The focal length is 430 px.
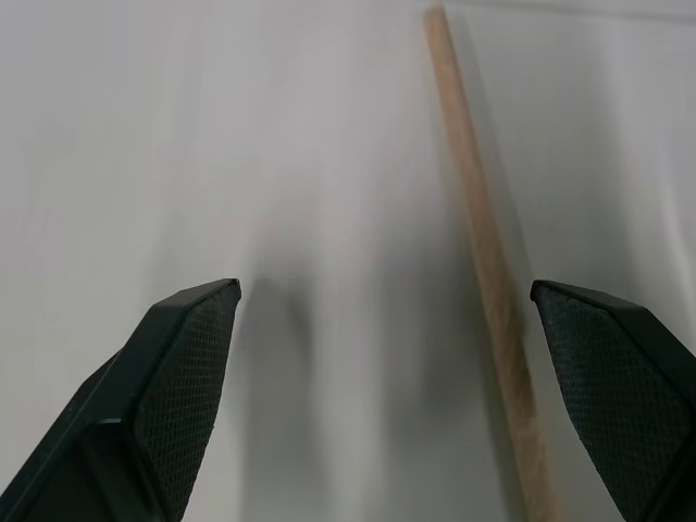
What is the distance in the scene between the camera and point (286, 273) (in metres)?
0.113

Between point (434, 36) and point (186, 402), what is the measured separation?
0.131 metres

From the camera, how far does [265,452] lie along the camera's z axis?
9.8cm

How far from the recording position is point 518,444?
94 mm

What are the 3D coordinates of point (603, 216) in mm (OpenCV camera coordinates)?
(69, -12, 115)

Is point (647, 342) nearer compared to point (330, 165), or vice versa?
point (647, 342)

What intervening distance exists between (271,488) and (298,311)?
0.134 feet

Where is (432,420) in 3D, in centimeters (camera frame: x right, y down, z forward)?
(2.0, 3.6, 9.8)

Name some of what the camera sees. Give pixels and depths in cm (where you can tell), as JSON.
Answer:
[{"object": "single light-tan chopstick", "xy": [483, 261], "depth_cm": 11.0}, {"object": "pale worktop", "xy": [219, 140]}]

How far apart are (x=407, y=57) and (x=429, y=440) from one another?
11.3 cm

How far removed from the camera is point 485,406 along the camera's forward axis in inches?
3.86

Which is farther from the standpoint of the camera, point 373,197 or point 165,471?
point 373,197

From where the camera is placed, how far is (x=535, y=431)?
93mm

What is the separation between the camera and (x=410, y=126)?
0.126 metres

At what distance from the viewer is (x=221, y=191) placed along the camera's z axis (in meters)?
0.122

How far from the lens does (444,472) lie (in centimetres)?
9.3

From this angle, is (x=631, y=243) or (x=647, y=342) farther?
(x=631, y=243)
